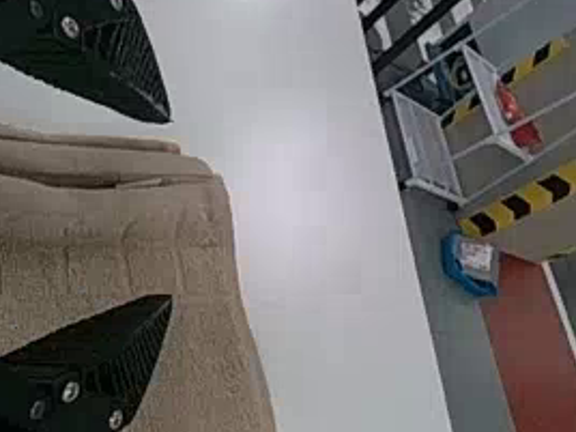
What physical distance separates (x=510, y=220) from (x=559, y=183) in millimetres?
285

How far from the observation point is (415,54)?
2.729 metres

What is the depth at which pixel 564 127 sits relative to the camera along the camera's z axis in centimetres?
191.5

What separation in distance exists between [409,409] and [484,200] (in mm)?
1980

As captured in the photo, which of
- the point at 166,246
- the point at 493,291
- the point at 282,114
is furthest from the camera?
the point at 493,291

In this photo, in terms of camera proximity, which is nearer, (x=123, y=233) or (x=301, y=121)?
(x=123, y=233)

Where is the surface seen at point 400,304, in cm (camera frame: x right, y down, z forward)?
(10.8, 8.4, 43.8)

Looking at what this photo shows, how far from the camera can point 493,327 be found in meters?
2.067

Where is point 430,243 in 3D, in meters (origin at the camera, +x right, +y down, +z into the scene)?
(0.647, 0.126, 2.053)

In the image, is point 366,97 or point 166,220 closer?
point 166,220

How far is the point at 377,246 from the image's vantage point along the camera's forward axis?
45.5cm

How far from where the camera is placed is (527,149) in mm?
1959

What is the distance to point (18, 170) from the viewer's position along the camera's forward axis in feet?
0.864

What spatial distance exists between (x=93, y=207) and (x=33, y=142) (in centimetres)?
4.7

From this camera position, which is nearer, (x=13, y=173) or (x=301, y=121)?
(x=13, y=173)

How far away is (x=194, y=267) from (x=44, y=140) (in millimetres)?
110

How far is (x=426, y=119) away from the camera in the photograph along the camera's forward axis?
7.795ft

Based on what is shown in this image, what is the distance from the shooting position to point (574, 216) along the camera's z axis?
2115mm

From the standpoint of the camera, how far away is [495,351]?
6.537 feet

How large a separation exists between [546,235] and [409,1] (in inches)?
74.65

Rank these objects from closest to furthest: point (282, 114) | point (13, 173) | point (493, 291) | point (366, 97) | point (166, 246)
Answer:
point (13, 173) → point (166, 246) → point (282, 114) → point (366, 97) → point (493, 291)

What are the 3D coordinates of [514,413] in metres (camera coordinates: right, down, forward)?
(0.955, 0.836, 1.877)

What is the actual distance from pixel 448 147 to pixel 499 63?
19.52 inches
